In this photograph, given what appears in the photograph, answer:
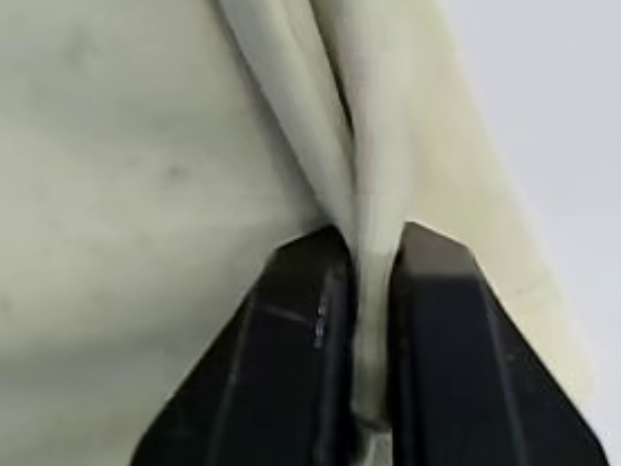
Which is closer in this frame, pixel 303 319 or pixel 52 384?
pixel 303 319

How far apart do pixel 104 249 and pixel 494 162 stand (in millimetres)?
60

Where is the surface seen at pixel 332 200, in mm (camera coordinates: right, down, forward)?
(3, -5, 93)

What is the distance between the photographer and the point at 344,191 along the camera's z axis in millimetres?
93

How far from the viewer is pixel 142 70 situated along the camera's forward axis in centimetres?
9.9

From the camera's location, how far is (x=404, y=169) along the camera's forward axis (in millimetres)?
93

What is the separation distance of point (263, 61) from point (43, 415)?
57mm

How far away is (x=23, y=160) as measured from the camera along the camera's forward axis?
0.101 m

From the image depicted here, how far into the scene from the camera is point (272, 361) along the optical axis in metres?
0.067

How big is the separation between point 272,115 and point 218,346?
0.132 feet

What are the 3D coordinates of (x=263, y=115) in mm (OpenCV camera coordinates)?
(-7, -17, 98)

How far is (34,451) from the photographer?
9.8cm

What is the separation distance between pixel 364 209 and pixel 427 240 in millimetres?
12

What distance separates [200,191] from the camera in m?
0.099

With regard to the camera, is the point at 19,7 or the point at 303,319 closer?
the point at 303,319

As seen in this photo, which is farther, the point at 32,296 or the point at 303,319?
the point at 32,296

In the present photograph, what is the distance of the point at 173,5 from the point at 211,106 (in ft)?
0.051

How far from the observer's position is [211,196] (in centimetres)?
9.9

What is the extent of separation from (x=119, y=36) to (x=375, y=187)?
0.142 ft

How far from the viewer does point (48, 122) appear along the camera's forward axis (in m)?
0.101

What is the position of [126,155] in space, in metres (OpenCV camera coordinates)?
(-0.026, -0.011, 0.100)
